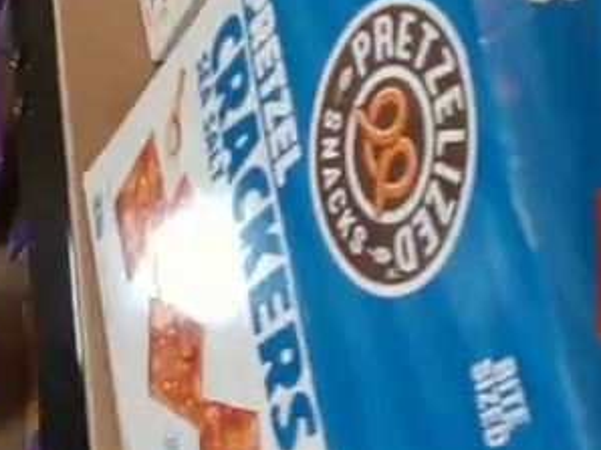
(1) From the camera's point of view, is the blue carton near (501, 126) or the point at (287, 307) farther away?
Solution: point at (287, 307)
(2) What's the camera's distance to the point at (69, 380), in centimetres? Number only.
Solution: 40.0
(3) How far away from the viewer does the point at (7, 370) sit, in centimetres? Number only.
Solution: 103.4
